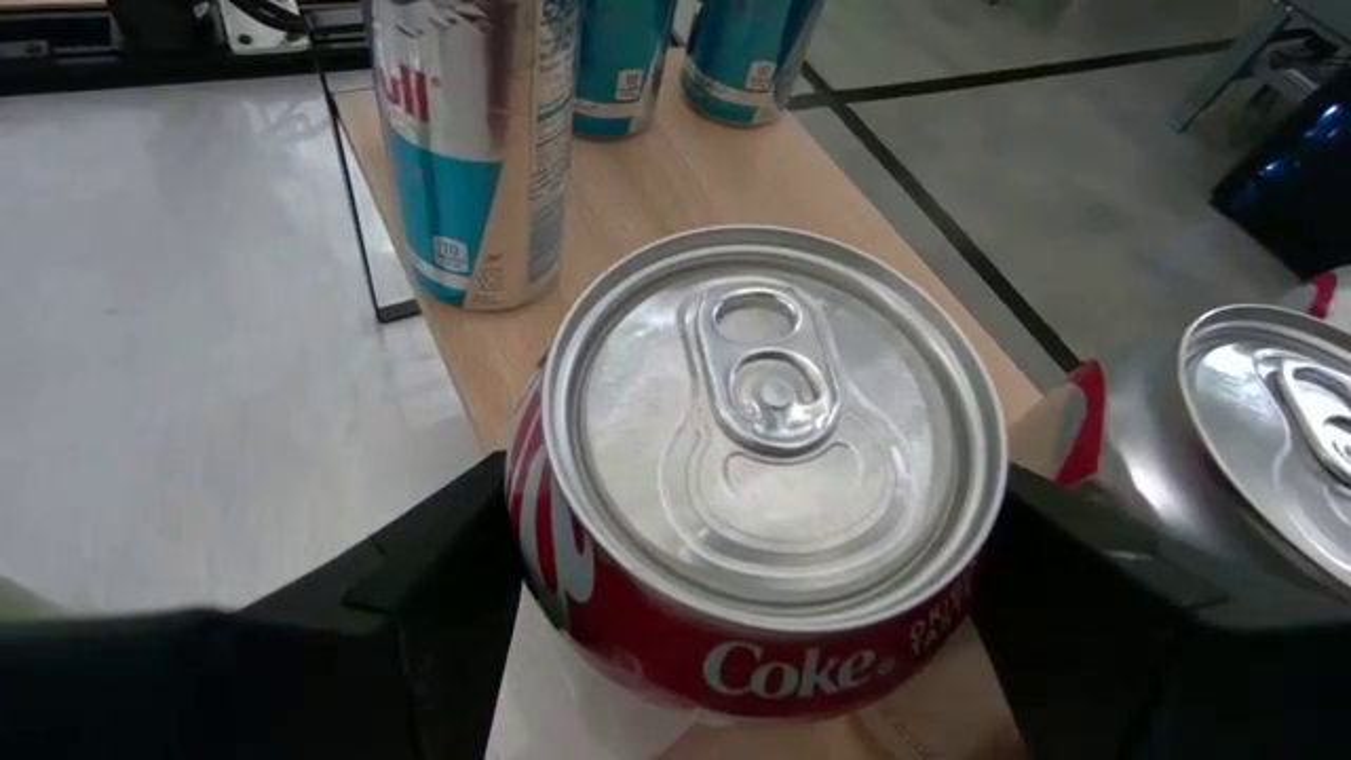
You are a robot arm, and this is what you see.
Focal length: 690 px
Q1. Does the Coke can measure wider than 13 centimeters across?
A1. No.

Q2. Please tell me the depth of the Coke can as seen from the camera.
A2. ~8 centimeters.

